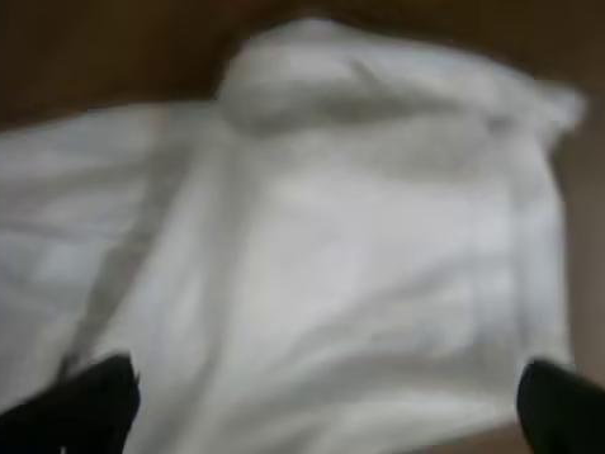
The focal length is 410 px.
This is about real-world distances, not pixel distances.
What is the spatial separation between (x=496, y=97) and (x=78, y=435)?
214 millimetres

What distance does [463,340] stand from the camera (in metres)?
0.24

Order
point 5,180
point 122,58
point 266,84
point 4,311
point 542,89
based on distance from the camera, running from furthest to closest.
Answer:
point 4,311
point 5,180
point 122,58
point 266,84
point 542,89

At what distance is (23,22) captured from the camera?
25.5cm

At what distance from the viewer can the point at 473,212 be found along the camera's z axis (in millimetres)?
218

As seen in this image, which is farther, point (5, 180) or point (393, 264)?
point (5, 180)

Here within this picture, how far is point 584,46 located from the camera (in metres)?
0.19

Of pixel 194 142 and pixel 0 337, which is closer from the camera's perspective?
pixel 194 142

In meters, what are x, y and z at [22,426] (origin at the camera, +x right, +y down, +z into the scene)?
(-0.042, 0.030, 0.064)

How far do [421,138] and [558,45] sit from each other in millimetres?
77

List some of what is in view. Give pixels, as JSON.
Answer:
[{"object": "shirt", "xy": [344, 254]}]

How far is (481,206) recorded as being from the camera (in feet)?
0.71

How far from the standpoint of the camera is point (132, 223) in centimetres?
27.7

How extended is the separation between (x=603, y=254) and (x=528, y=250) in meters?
0.04

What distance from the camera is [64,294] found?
307 mm

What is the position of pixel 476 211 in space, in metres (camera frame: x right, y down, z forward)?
(0.095, -0.009, 0.218)

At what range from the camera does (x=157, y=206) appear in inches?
10.53

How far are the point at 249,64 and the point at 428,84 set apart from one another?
0.10 metres
